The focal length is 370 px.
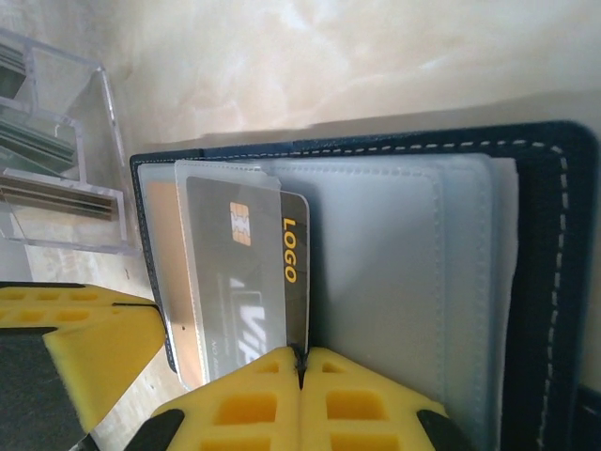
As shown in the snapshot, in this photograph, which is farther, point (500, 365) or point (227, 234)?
point (227, 234)

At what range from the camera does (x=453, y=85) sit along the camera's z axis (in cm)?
6.4

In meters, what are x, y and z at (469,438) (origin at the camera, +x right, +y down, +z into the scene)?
(0.030, 0.037, 0.065)

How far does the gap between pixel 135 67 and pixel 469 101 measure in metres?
0.14

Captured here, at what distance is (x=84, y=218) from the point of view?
0.588ft

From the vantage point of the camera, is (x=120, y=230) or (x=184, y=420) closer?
(x=184, y=420)

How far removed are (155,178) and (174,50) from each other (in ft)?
0.15

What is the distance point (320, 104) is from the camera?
3.37 inches

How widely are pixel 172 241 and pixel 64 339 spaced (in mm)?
45

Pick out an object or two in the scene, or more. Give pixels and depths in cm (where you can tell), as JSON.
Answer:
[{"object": "grey card", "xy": [240, 272], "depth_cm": 10.3}, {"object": "clear plastic stand", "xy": [56, 141]}]

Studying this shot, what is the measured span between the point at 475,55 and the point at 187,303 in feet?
0.38

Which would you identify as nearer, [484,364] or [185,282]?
[484,364]

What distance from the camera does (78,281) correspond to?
313 mm

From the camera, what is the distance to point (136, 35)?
0.14 meters

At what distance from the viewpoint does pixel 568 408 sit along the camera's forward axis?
5.5 centimetres

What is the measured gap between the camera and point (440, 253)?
0.201 feet

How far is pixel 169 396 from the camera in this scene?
20.5 centimetres

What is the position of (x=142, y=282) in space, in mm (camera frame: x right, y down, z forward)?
(-85, 28, 198)
